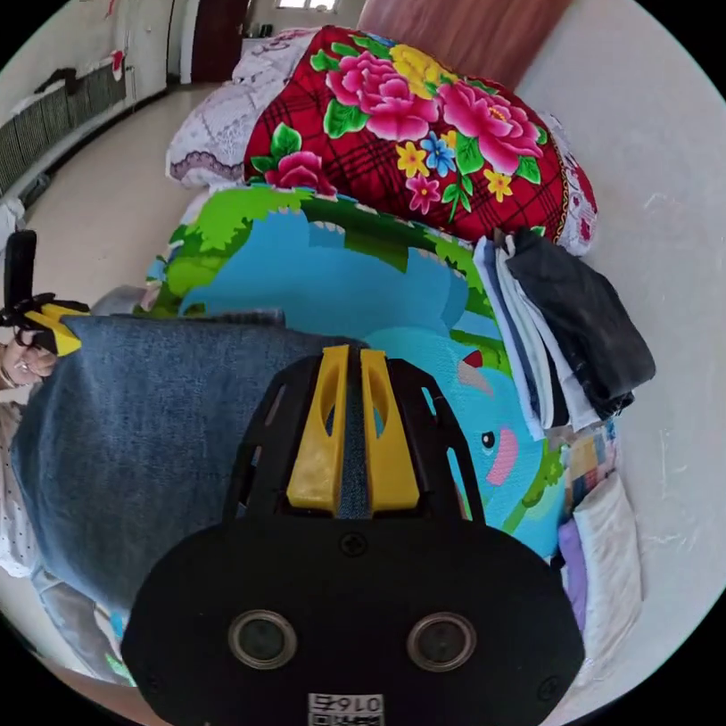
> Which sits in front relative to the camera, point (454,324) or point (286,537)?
point (286,537)
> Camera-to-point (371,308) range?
346 millimeters
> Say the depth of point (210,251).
298 millimeters
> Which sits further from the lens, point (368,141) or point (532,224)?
point (532,224)
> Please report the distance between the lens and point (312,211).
373 millimeters
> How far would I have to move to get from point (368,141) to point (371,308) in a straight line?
304 millimeters
